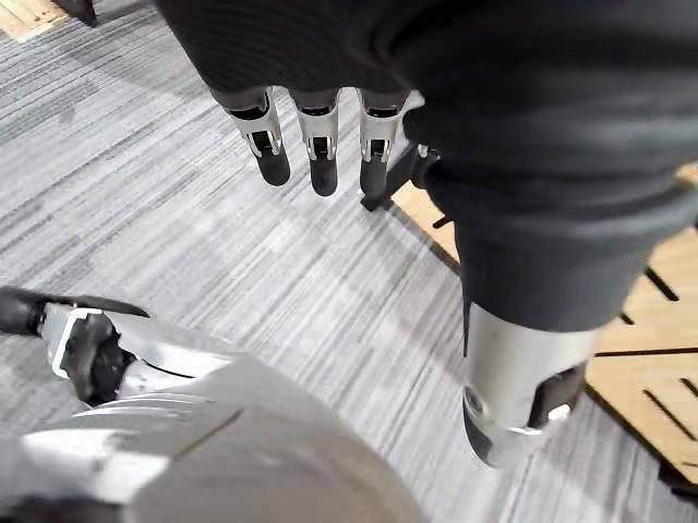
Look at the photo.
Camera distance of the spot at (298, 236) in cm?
Maybe 68.1 cm.
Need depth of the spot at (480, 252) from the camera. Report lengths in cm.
The depth is 6.3 cm.
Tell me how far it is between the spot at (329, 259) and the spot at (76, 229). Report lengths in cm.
I get 43.1 cm.
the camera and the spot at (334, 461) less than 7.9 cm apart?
no
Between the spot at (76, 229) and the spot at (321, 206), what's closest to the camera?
Closer: the spot at (76, 229)
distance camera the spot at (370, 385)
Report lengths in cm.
I'd say 65.0 cm.
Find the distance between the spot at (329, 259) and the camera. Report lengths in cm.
About 69.3 cm.
